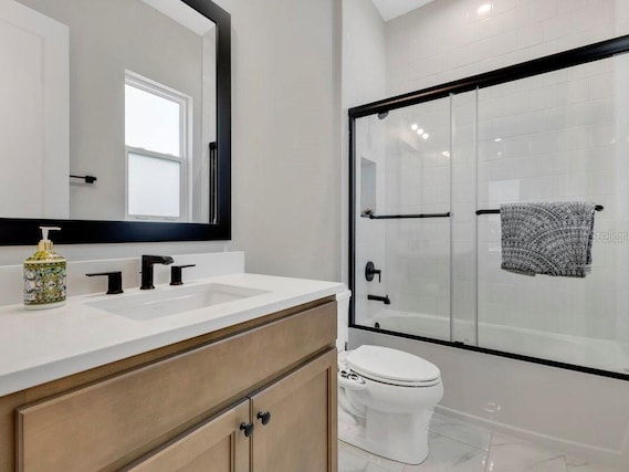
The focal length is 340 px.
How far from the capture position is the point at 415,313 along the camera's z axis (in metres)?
2.46

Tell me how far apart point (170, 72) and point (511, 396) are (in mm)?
2154

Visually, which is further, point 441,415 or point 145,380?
point 441,415

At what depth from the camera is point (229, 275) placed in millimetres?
1296

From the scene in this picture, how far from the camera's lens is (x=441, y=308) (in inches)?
92.6

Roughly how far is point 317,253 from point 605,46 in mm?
1643

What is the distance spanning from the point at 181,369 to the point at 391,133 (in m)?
2.32

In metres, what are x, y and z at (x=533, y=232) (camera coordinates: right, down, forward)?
(1.11, -0.02, 1.76)

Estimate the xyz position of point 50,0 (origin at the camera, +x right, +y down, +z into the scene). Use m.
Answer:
(-0.71, -0.64, 0.89)

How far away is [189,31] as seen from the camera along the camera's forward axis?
124 cm

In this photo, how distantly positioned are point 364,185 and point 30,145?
1.90 metres

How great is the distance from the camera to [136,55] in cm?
108

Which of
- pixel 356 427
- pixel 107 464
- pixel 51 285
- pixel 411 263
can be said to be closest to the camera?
pixel 107 464

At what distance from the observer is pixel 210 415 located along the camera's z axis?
644mm

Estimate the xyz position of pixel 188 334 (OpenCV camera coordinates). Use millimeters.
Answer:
(-226, 176, 597)

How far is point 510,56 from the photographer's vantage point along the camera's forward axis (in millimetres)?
2410

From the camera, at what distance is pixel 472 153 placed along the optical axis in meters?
2.42

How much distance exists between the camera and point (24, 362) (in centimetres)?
42

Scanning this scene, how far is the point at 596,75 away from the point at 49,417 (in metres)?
2.82

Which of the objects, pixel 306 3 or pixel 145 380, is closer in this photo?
pixel 145 380

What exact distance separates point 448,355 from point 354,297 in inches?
25.4

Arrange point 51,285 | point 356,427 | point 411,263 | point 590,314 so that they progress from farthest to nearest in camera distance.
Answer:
point 411,263 > point 590,314 > point 356,427 > point 51,285

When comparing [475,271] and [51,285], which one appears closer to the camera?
[51,285]
